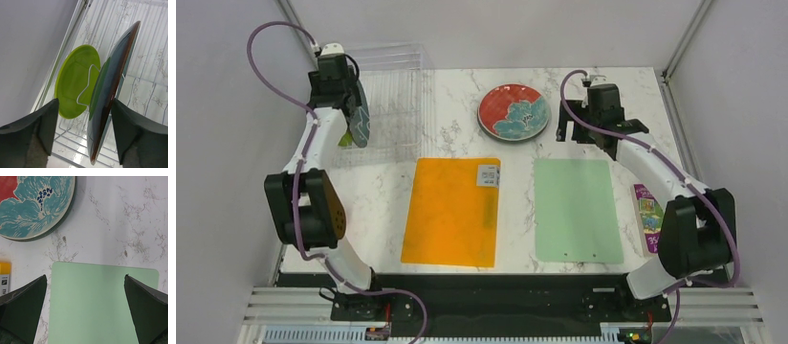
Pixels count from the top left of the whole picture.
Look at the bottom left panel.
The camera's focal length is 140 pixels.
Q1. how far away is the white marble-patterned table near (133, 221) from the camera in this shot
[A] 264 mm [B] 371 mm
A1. [A] 264 mm

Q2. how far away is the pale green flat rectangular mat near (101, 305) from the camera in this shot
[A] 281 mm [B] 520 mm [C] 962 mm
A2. [A] 281 mm

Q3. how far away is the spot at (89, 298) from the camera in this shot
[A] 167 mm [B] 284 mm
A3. [B] 284 mm

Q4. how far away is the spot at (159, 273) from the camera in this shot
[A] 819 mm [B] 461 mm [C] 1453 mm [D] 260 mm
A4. [D] 260 mm

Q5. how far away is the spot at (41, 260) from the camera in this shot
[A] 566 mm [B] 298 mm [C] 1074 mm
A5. [B] 298 mm

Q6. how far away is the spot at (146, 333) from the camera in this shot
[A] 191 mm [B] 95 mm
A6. [B] 95 mm

